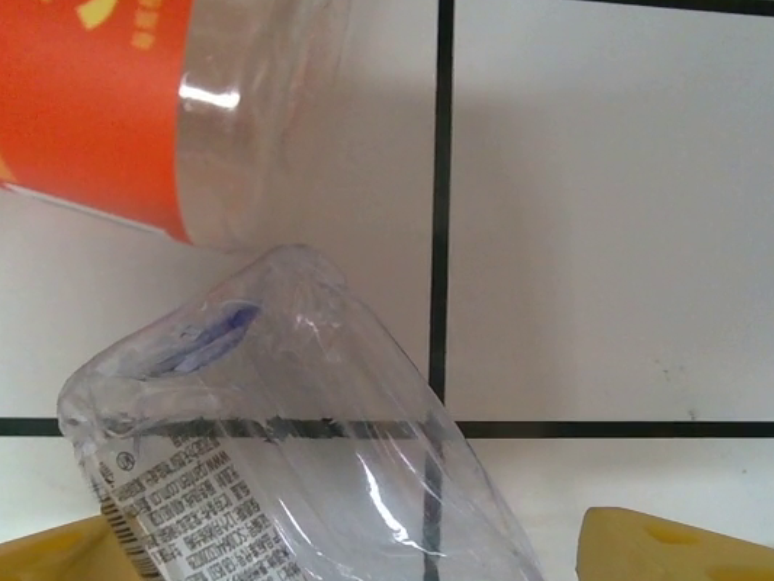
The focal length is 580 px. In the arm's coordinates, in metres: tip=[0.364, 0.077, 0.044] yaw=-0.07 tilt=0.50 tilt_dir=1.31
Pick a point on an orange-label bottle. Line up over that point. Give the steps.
Orange-label bottle: pixel (74, 93)
Where the gripper would land: (345, 496)
Offset right in the image ≈ -0.033 m
Offset up in the image ≈ 0.059 m
Image right, in the arm's axes = (cos(yaw), sin(yaw)) = (cos(-0.07), sin(-0.07)) = (0.998, -0.070)
Image up, in the arm's axes = (-sin(yaw), cos(yaw)) = (0.070, 0.998)
Move = offset right × image right + offset up × image up = -0.033 × (0.998, -0.070) + 0.059 × (0.070, 0.998) = (-0.029, 0.061) m
Target = tip + move = (0.364, 0.077) + (-0.029, 0.061) = (0.335, 0.138) m
Distance to move = √((-0.029)² + 0.061²) = 0.068 m
Already lined up (within 0.02 m)? 0.068 ≥ 0.02, so no
